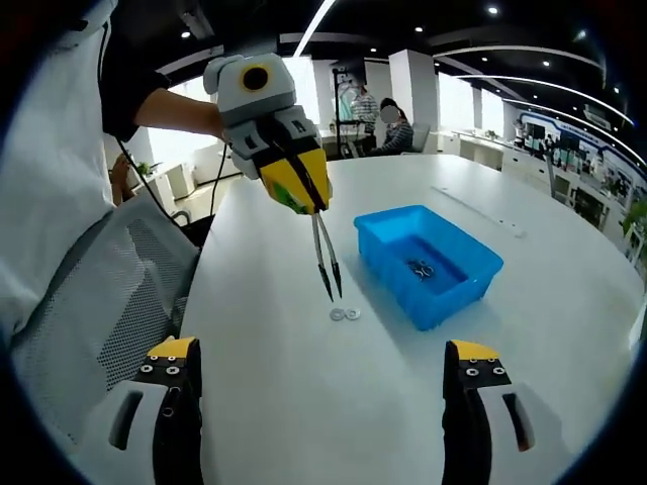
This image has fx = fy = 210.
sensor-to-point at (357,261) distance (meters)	0.29
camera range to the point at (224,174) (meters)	3.99
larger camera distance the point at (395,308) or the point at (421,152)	point at (421,152)
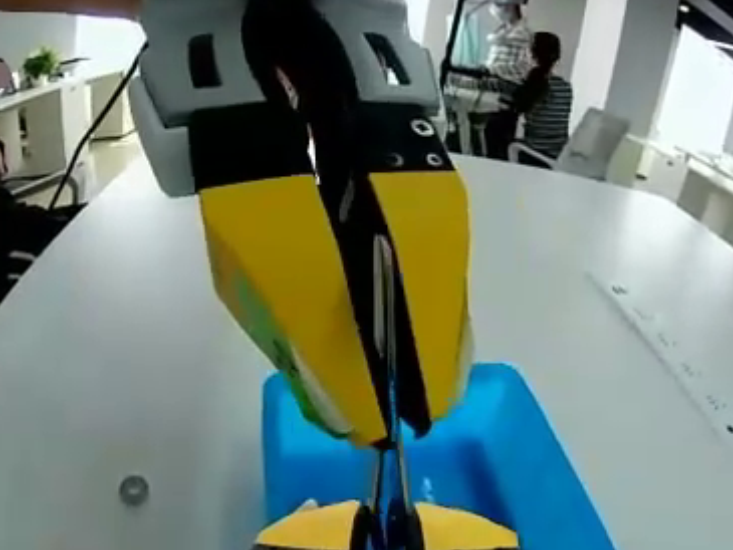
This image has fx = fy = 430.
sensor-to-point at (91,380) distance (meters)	0.22
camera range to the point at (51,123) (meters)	2.43
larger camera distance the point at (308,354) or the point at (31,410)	point at (31,410)
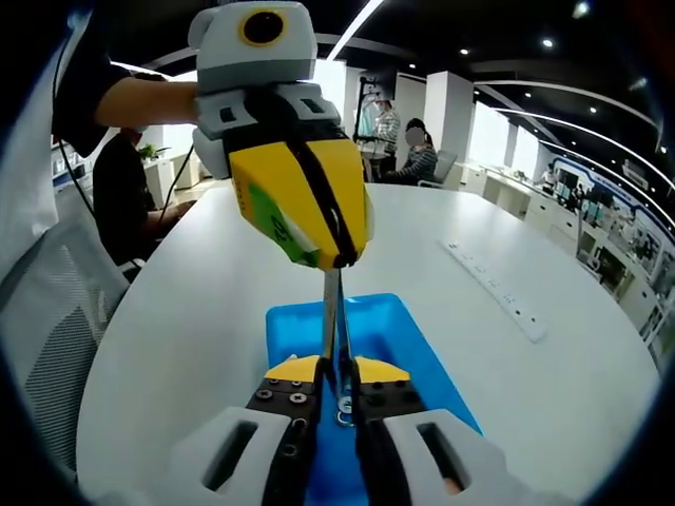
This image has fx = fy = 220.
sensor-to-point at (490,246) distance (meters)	0.44
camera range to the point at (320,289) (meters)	0.28
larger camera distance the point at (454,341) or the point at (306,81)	point at (454,341)
